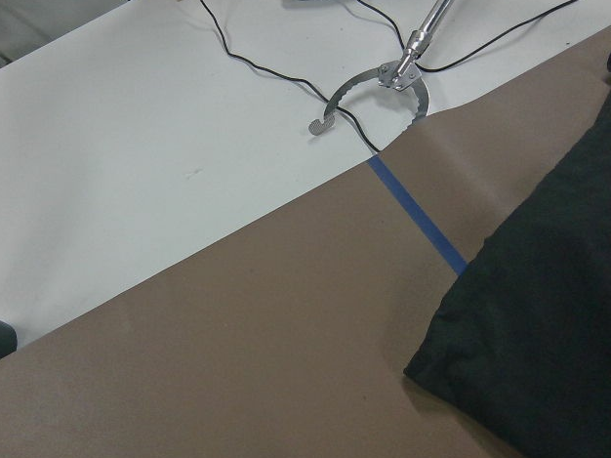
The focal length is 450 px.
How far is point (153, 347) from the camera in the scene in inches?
13.22

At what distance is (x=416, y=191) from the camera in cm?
34.8

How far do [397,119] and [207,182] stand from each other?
0.785ft

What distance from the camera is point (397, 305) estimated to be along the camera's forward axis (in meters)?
0.306

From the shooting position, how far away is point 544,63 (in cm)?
38.4

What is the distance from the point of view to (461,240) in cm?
31.9

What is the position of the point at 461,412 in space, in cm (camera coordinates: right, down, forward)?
(9.1, 10.7, 26.4)

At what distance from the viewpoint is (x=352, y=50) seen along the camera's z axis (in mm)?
621

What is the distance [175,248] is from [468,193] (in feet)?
1.057

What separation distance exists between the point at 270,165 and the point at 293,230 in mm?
203

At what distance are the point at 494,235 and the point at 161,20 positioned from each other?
70.8 centimetres

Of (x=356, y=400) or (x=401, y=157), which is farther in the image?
(x=401, y=157)

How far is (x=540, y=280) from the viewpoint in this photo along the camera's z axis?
268mm

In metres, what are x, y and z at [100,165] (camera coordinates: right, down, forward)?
(-0.279, -0.086, 0.617)

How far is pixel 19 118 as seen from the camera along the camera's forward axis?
725 mm

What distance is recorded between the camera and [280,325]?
1.048ft

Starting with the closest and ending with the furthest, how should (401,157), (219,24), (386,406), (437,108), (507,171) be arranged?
(386,406), (507,171), (401,157), (437,108), (219,24)

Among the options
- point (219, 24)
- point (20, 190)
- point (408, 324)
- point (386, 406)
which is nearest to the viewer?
point (386, 406)

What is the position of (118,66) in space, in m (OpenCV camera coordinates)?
(-0.302, -0.262, 0.736)

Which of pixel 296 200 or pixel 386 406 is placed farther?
pixel 296 200

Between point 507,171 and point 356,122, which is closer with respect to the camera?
point 507,171

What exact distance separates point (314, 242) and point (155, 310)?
13.4 cm

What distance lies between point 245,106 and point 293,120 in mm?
79
